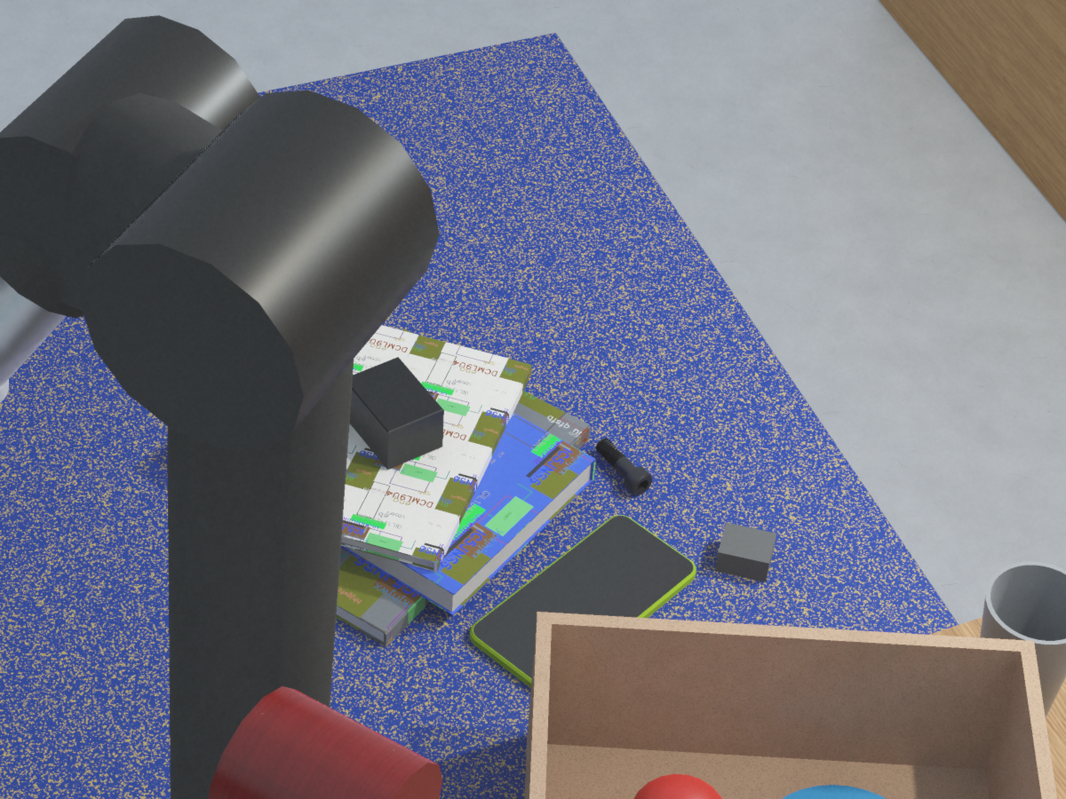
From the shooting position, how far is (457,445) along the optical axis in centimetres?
166.9

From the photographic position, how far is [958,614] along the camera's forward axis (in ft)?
9.26

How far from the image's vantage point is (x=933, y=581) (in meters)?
2.86

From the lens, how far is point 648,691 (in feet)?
4.93

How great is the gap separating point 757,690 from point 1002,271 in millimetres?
1860

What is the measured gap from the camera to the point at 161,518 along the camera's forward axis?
5.472 feet

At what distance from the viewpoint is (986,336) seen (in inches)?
124.61

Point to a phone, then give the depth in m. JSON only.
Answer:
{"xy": [585, 584], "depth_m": 1.634}

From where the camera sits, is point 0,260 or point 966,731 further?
point 966,731

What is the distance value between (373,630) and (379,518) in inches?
2.94

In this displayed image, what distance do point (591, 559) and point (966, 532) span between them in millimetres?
1354

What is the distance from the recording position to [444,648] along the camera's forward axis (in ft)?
5.25

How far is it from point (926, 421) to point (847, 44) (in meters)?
0.79

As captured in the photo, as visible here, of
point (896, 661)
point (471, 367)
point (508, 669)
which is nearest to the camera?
point (896, 661)

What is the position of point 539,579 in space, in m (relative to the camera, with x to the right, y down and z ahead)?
(0.004, 0.120, 1.636)

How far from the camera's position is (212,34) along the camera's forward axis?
3.54 m

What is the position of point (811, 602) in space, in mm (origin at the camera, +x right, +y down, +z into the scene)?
(188, 137, 1645)

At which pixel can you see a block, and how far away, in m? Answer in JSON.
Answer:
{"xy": [745, 552], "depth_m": 1.648}

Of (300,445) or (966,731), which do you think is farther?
(966,731)
